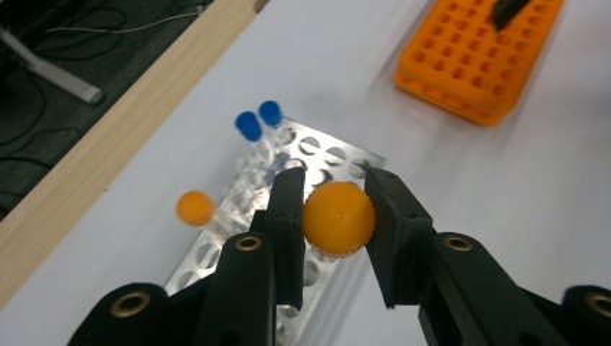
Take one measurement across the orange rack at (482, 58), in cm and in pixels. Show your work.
Physical size ≈ 12.4 cm
Opposite edges: (425, 18), (532, 69)
Apparent size = √((532 − 425)² + (69 − 18)²) = 119 px
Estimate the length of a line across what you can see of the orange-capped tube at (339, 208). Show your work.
Physical size ≈ 2.2 cm
Opposite edges: (339, 182), (339, 257)
Apparent size = 257 − 182 = 75 px
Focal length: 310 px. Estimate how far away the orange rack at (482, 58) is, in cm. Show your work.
Distance = focal length × physical size / apparent size = 310 × 12.4 / 119 = 32.3 cm
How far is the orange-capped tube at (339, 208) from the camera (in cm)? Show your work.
Distance = focal length × physical size / apparent size = 310 × 2.2 / 75 = 9.1 cm
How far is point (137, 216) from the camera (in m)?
0.328
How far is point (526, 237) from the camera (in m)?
0.299
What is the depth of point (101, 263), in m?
0.310
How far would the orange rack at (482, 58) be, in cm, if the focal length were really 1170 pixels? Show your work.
Distance = focal length × physical size / apparent size = 1170 × 12.4 / 119 = 121.9 cm
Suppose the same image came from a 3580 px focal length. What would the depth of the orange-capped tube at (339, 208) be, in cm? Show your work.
Distance = focal length × physical size / apparent size = 3580 × 2.2 / 75 = 105.0 cm
